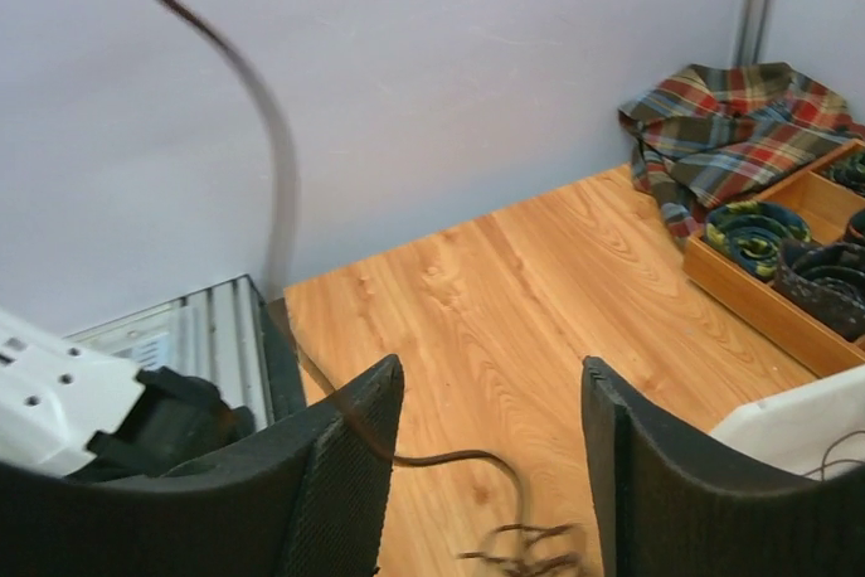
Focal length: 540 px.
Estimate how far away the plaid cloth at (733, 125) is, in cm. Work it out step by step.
Real span ≈ 26.1 cm
Endpoints: (634, 183), (813, 80)
Apparent span = √((813 − 634)² + (183 − 80)²) = 207 px
Depth = focal length × real span / apparent span = 540 × 26.1 / 207 = 68.1 cm
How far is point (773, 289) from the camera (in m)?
0.471
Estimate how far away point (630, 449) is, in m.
0.092
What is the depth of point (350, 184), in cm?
64.5
